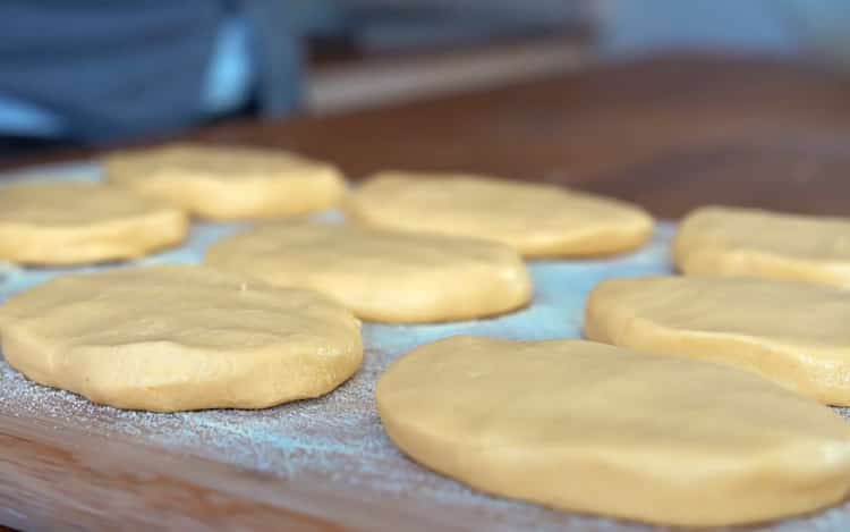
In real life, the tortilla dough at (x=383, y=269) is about 4 in long.
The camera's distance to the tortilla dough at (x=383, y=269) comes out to 23 in.
